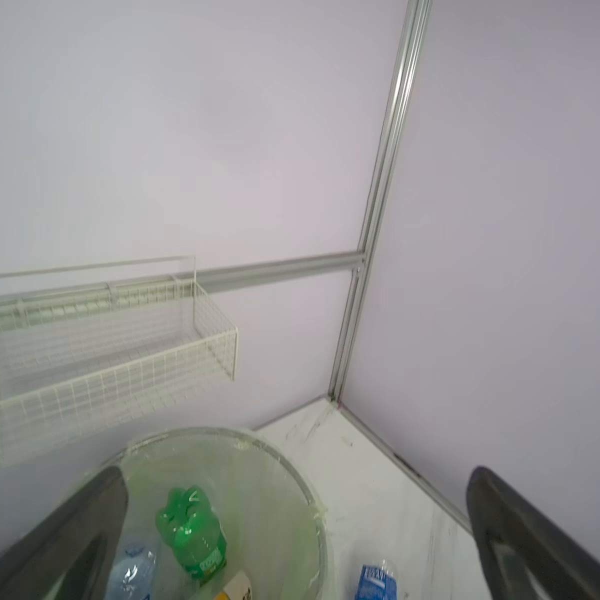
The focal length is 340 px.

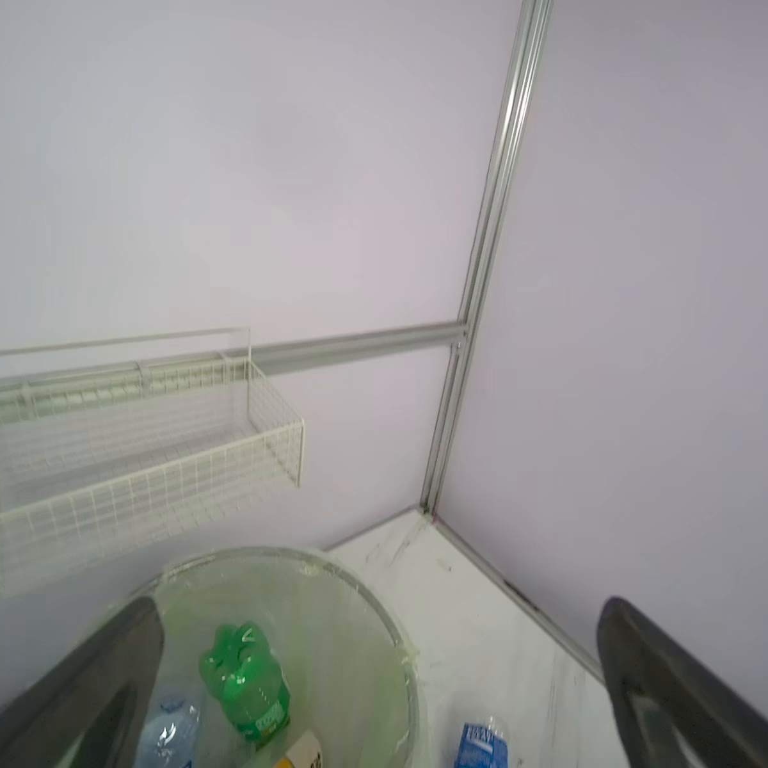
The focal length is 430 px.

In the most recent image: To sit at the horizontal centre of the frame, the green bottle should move right.
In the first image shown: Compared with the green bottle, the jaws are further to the right in the image.
